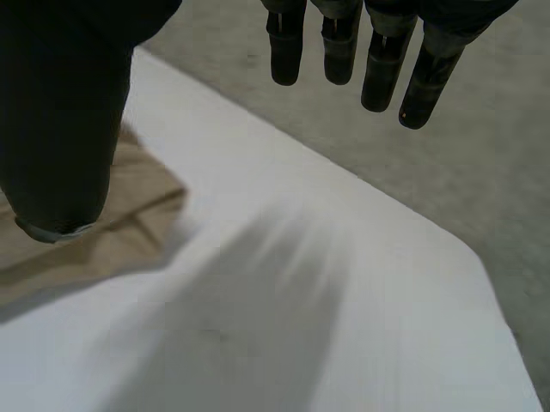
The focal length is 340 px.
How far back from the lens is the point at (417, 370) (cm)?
23.4

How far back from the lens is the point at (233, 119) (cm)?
48.4

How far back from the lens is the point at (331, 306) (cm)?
24.9

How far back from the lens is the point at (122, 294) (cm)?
18.2

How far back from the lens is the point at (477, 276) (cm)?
41.4

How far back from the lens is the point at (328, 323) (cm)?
23.3

